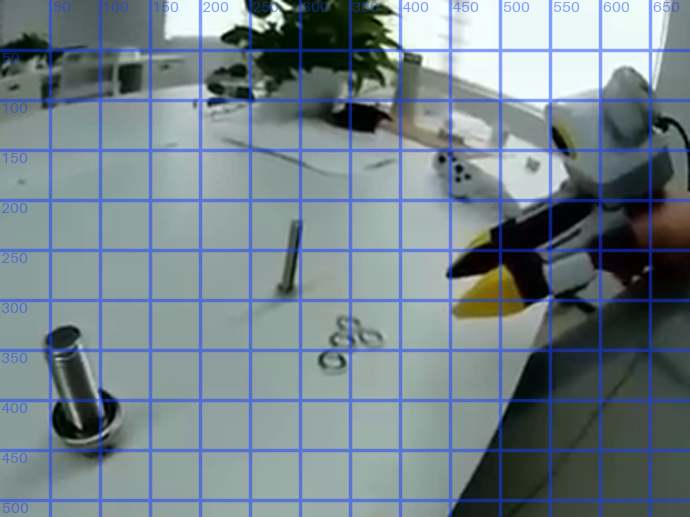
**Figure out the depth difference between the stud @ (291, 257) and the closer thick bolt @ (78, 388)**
0.151 metres.

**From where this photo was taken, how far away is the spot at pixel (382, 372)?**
0.268 metres.

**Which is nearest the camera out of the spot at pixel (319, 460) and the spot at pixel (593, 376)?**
The spot at pixel (319, 460).

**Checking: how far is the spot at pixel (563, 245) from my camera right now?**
0.238 metres.

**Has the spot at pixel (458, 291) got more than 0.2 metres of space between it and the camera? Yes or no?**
Yes.

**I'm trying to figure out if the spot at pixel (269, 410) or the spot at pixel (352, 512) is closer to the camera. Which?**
The spot at pixel (352, 512).

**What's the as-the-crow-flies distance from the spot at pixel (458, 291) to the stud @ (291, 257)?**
0.172 metres.

